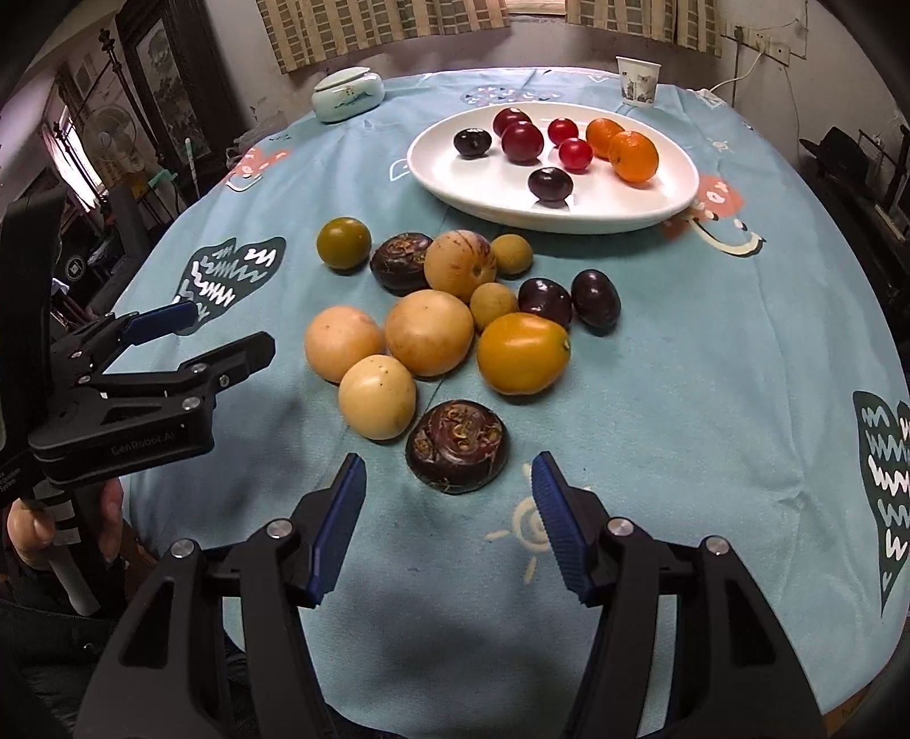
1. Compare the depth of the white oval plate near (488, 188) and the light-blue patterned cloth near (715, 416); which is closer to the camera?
The light-blue patterned cloth, it seems.
